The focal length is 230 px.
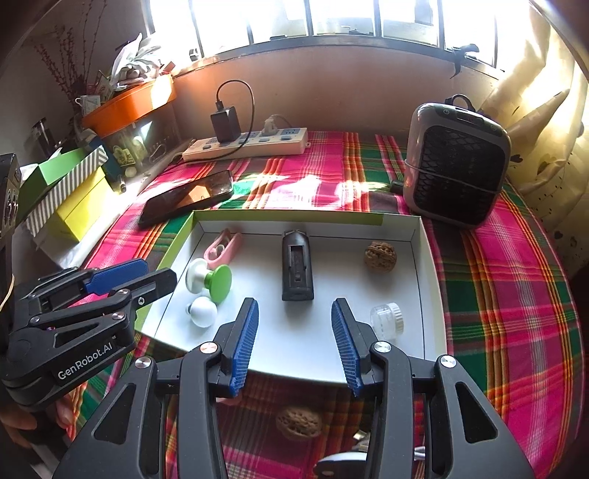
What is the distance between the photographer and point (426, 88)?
31.9 centimetres

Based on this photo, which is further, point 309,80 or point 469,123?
point 309,80

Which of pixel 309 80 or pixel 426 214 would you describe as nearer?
pixel 426 214

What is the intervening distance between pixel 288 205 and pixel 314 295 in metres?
0.126

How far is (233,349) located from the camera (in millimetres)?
78

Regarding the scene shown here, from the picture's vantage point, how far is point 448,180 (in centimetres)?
18.5

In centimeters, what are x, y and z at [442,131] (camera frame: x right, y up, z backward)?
(14.0, 10.8, -15.8)

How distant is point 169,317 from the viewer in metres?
0.188

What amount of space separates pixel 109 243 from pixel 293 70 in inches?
19.34

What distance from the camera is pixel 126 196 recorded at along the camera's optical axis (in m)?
0.386

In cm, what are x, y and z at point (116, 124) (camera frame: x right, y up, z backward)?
(-39.6, 27.6, -33.7)

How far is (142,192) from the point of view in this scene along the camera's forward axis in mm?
378

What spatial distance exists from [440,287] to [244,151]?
373mm

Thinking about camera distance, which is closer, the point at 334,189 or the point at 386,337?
the point at 386,337

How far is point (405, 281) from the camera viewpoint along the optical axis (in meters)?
0.186

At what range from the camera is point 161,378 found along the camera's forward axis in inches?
2.45

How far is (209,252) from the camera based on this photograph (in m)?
0.216

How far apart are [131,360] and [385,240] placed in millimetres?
287

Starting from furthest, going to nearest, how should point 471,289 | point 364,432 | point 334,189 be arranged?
point 334,189 → point 471,289 → point 364,432

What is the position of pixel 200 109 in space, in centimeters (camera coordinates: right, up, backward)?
(-24.7, 36.4, -48.7)

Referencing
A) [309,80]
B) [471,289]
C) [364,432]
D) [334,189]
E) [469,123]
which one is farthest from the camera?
[309,80]

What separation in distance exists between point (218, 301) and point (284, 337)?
0.067 meters

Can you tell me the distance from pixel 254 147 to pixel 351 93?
24.2 centimetres
